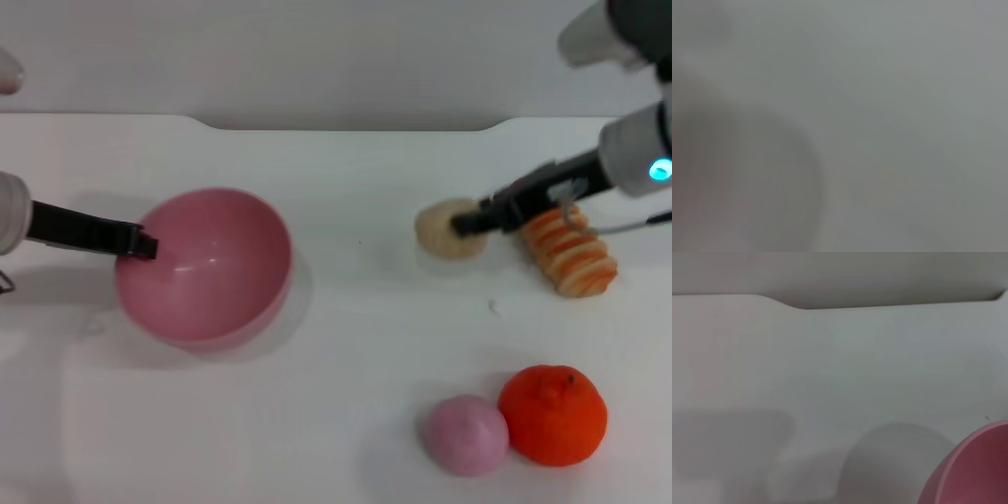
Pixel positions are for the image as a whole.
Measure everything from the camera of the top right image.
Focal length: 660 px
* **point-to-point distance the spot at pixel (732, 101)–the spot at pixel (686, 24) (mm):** 78
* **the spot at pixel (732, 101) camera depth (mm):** 379
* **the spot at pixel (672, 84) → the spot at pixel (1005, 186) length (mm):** 206
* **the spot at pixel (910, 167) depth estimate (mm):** 327
